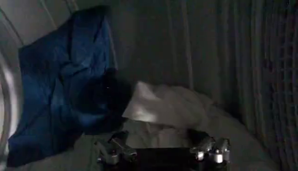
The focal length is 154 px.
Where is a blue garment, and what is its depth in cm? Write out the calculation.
Position in the image: (60, 93)
Endpoints: (42, 37), (73, 143)
Size in the image = √((73 - 42)² + (143 - 37)²) = 110 px
Actual size ≈ 23.7 cm
Distance from the camera = focal length × actual size / size in the image = 154 × 23.7 / 110 = 33.2 cm
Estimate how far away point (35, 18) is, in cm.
31.8
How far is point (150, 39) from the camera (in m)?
0.253
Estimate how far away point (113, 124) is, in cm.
28.5
